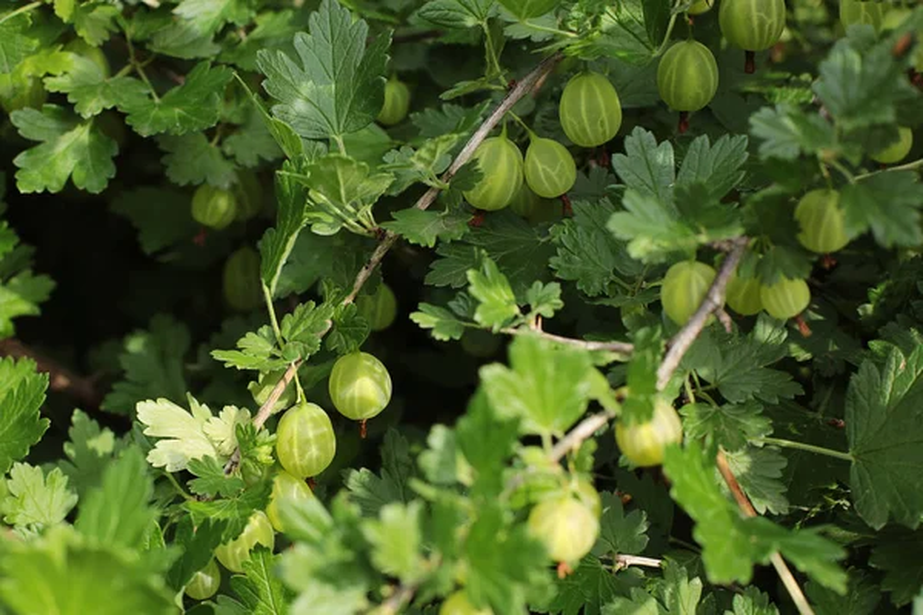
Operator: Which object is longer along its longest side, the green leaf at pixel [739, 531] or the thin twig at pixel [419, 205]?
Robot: The thin twig is bigger in reality.
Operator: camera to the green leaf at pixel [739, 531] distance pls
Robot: The camera is 13 inches from the green leaf at pixel [739, 531].
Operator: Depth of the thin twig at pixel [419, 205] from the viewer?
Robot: Approximately 16 inches.
